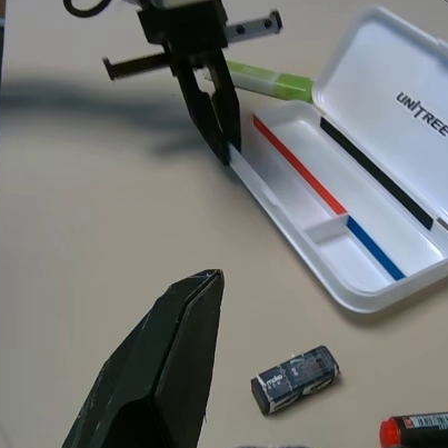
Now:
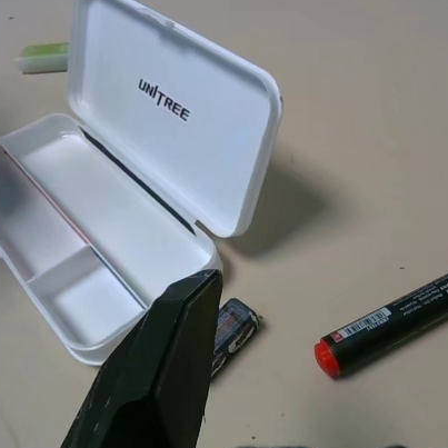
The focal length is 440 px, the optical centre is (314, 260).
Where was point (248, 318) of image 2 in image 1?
[331, 370]
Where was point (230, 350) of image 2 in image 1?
[304, 392]
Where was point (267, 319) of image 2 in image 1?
[344, 377]
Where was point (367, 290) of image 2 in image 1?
[445, 388]
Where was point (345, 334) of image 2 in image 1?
[416, 423]
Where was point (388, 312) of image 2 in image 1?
out of view
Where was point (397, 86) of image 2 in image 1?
out of view
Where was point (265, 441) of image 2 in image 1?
out of view
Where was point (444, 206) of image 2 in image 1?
out of view
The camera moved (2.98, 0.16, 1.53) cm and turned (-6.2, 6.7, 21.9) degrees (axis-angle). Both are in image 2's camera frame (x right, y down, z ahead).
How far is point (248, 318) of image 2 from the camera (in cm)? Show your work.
Match in image 1: (331, 370)
Lens distortion: small
Without the rotation = (331, 370) rotated by (6.2, -6.7, -21.9) degrees = (311, 317)
Parallax in x = 311 - 248 = 63 px
Pixels from centre = 311 - 314 = -3 px
Depth = (focal length * move right - pixels from centre * move ahead) / parallax = (440 * 2.98 - (-3) * 1.53) / 63 = (1311.2 - (-4.59)) / 63 = 1315.79 / 63 = 20.9 cm
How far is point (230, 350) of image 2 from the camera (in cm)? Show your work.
Match in image 1: (304, 392)
Lens distortion: small
Without the rotation = (304, 392) rotated by (6.2, -6.7, -21.9) degrees = (294, 347)
Parallax in x = 294 - 230 = 64 px
Pixels from centre = 294 - 314 = -20 px
Depth = (focal length * move right - pixels from centre * move ahead) / parallax = (440 * 2.98 - (-20) * 1.53) / 64 = (1311.2 - (-30.6)) / 64 = 1341.8 / 64 = 21.0 cm
